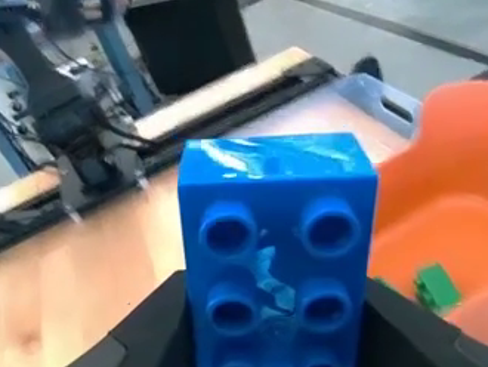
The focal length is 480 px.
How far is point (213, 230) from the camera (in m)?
0.080
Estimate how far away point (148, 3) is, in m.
2.392
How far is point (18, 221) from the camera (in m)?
0.667
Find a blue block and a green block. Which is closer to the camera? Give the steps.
Blue block: at (275, 191), depth ≈ 7.7 cm
Green block: at (436, 292), depth ≈ 36.0 cm
Compare the depths: 7.7 < 36.0
Closer: blue block
